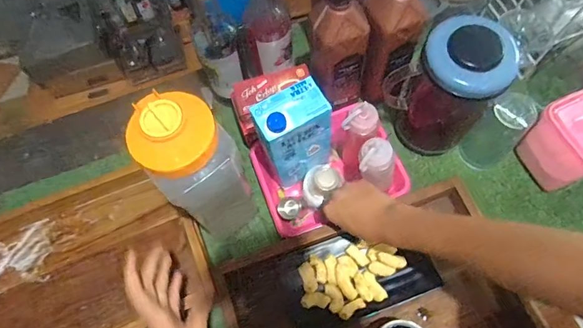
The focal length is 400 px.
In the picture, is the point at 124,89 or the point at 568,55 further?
the point at 124,89

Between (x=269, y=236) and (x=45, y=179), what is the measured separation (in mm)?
416

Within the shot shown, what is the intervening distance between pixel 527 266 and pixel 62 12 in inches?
71.05

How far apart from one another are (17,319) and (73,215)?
0.167 metres

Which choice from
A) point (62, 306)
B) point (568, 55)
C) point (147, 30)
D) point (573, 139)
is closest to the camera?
point (573, 139)

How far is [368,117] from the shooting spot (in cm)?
54.9

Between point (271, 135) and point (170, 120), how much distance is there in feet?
0.432

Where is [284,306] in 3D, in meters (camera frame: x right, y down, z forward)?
(-0.011, 0.211, 0.608)

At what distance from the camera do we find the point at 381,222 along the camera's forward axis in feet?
1.637

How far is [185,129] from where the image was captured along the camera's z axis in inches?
16.97

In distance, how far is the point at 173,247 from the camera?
65.1 cm

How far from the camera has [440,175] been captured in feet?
2.261

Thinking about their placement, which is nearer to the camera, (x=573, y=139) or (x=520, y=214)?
(x=573, y=139)

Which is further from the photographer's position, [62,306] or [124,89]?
[124,89]

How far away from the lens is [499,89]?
20.02 inches

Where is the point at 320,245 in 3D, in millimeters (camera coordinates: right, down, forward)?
(45, 126, 629)

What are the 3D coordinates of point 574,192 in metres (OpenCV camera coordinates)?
(0.461, 0.045, 0.658)

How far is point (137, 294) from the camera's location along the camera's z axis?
41.6 cm

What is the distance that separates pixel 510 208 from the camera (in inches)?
25.78

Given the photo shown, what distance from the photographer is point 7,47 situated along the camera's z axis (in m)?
1.901

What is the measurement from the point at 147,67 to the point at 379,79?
54.88 inches

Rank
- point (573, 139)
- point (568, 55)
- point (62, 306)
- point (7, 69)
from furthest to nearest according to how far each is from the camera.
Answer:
1. point (7, 69)
2. point (568, 55)
3. point (62, 306)
4. point (573, 139)

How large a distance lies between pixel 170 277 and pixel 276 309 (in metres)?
0.187
